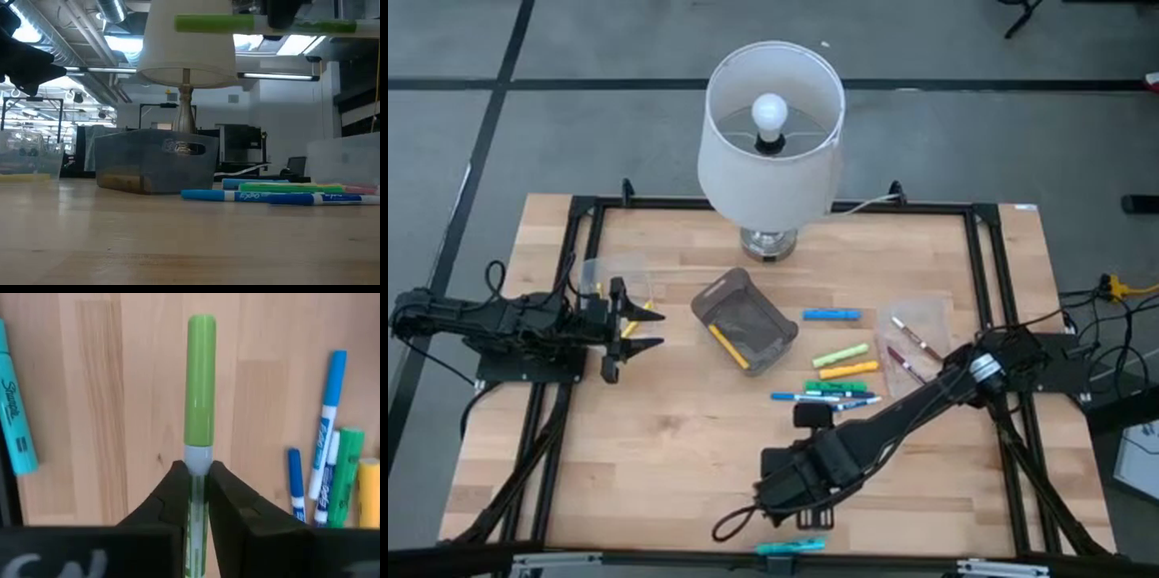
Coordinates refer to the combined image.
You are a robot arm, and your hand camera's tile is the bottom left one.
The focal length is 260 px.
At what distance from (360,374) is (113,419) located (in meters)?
0.223

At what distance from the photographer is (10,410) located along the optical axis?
18.4 cm

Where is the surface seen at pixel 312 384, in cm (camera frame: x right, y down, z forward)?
(10.8, -4.5, 23.2)

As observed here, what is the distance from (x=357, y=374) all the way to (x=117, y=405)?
0.705 ft

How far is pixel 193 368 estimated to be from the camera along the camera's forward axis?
0.092 m

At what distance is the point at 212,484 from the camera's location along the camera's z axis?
90 millimetres

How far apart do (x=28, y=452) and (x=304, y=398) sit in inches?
9.37

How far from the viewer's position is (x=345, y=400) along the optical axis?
0.240 meters

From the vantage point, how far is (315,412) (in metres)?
0.238

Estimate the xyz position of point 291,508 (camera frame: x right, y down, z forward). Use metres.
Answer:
(0.100, 0.073, 0.258)

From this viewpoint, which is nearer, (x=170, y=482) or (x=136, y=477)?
(x=170, y=482)

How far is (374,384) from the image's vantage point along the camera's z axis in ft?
0.790

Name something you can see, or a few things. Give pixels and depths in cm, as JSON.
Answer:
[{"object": "green marker", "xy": [199, 380], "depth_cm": 9.2}]

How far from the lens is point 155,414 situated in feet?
0.703

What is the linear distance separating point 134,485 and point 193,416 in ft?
0.476

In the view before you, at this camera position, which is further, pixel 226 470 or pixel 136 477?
pixel 136 477

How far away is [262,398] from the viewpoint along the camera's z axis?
228 mm
